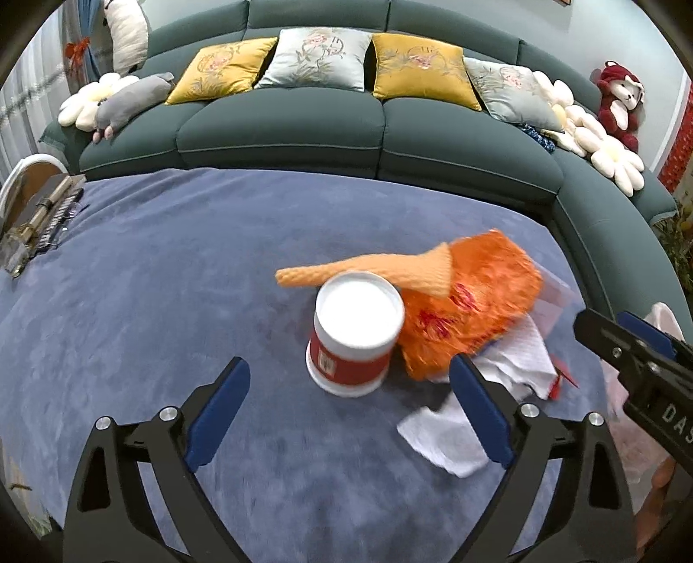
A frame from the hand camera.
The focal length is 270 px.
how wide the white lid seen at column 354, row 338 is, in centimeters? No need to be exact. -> Looks like 5 cm.
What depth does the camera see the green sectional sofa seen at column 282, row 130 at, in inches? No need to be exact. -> That's 27 in.
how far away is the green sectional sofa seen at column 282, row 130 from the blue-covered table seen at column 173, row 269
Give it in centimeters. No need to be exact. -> That's roughly 62 cm.
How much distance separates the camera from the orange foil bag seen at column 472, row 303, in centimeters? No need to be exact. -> Approximately 19 cm.
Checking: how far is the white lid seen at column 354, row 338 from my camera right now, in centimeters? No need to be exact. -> The white lid seen at column 354, row 338 sits about 14 cm away.
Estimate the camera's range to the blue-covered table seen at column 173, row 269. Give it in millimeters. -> Depth: 258 mm.
